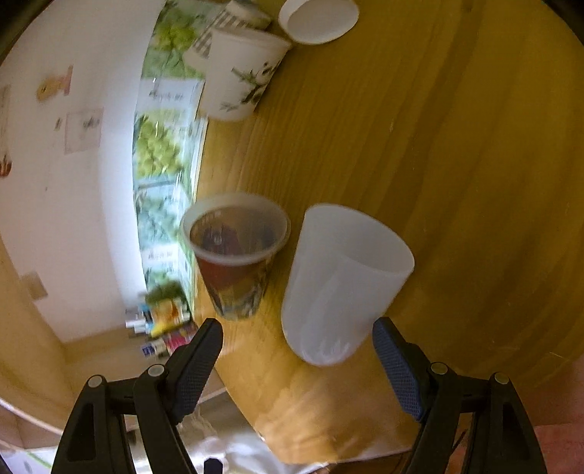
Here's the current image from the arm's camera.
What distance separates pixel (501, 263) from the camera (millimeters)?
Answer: About 85 mm.
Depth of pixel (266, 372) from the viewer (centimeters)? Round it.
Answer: About 30 cm.
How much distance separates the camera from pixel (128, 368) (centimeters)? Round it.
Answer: About 44 cm.
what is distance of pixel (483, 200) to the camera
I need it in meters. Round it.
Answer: About 0.09 m.
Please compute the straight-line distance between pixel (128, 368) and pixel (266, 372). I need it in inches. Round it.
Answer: About 18 in.
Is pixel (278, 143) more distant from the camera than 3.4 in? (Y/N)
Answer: Y.
